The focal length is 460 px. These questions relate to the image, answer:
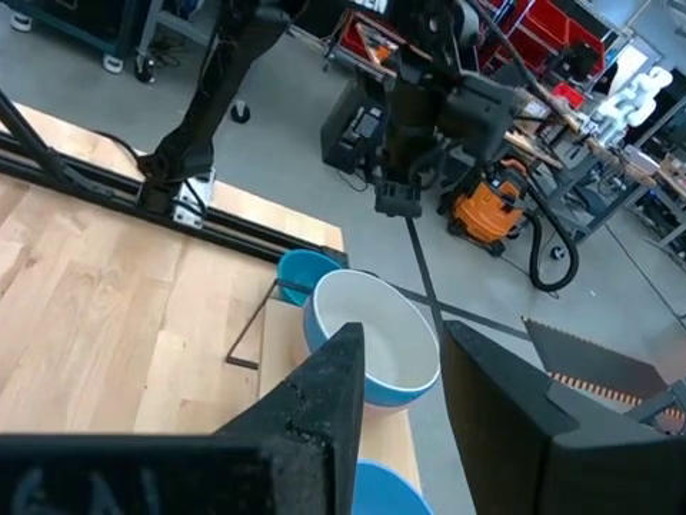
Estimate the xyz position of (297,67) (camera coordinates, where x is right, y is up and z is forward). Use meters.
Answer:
(-0.414, 1.748, 4.281)

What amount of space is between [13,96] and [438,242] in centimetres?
249.9

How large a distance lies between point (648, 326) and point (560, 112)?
2069 millimetres

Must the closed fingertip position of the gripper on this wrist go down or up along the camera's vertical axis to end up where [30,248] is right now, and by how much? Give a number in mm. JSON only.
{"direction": "up", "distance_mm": 32}

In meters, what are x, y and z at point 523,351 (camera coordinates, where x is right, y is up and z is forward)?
(1.091, -0.565, 2.754)

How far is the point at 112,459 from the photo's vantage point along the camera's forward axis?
0.035 metres

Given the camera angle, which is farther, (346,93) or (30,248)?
(346,93)

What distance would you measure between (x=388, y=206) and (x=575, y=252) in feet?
10.741

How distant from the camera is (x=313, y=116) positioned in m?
3.674

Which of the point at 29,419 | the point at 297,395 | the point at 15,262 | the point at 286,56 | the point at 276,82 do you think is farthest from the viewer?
the point at 286,56

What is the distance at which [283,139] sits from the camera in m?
3.161

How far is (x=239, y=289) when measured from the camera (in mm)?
788

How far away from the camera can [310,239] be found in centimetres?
97.6

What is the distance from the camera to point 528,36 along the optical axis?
4.405m

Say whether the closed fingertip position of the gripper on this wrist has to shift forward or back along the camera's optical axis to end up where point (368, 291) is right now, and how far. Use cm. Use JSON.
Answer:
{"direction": "forward", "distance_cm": 48.7}

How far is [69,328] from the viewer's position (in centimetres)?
59.3

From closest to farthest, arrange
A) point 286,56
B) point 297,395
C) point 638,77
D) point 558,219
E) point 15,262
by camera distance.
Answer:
point 297,395, point 15,262, point 638,77, point 558,219, point 286,56

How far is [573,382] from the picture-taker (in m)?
2.749

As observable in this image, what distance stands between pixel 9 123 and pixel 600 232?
5716mm

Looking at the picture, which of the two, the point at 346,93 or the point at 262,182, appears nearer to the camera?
the point at 262,182

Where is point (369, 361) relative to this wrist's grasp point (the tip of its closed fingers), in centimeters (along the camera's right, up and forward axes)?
(2.0, -11.2, 47.8)

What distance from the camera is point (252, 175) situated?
8.796ft

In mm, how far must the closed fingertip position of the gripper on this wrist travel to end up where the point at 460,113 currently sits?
419

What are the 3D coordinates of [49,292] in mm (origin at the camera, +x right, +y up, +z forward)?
(-386, -46, 612)

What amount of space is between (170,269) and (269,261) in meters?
0.190

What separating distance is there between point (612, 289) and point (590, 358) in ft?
4.665

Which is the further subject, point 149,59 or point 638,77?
point 638,77
